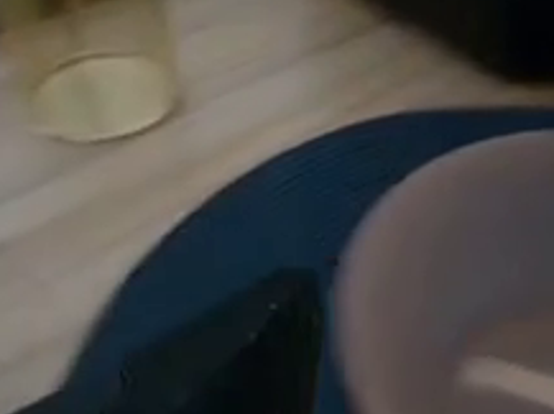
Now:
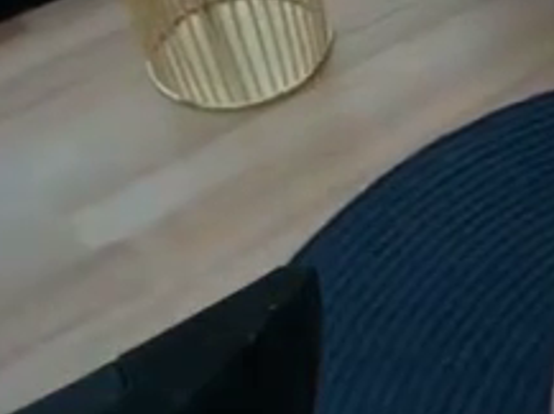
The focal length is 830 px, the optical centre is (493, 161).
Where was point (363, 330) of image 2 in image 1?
[212, 294]
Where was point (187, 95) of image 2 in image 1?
[59, 131]
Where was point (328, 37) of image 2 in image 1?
[179, 85]
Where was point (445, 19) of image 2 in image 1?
[278, 71]
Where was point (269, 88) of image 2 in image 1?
[130, 124]
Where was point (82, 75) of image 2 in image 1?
out of view
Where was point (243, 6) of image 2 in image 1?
[108, 62]
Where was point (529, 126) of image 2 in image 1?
[345, 147]
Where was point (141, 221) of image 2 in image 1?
[23, 226]
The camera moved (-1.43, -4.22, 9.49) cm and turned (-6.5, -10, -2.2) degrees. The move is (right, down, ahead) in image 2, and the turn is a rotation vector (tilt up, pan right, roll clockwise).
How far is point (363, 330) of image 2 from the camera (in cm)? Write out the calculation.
Match in image 1: (212, 294)
Lens distortion: small
Without the rotation = (212, 294) rotated by (6.5, 10, 2.2) degrees = (365, 187)
Parallax in y = 187 − 330 = -143 px
Pixels from centre = 187 − 161 = 26 px
Depth = (focal length × move down − pixels from centre × move ahead) / parallax = (830 × (-4.22) − 26 × 9.49) / (-143) = (-3502.6 − 246.74) / (-143) = -3749.34 / (-143) = 26.2 cm
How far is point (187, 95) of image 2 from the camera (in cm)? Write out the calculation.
Match in image 1: (59, 131)
Lens distortion: small
Without the rotation = (59, 131) rotated by (6.5, 10, 2.2) degrees = (229, 28)
Parallax in y = 28 − 95 = -67 px
Pixels from centre = 28 − 161 = -133 px
Depth = (focal length × move down − pixels from centre × move ahead) / parallax = (830 × (-4.22) − (-133) × 9.49) / (-67) = (-3502.6 − (-1262.17)) / (-67) = -2240.43 / (-67) = 33.4 cm
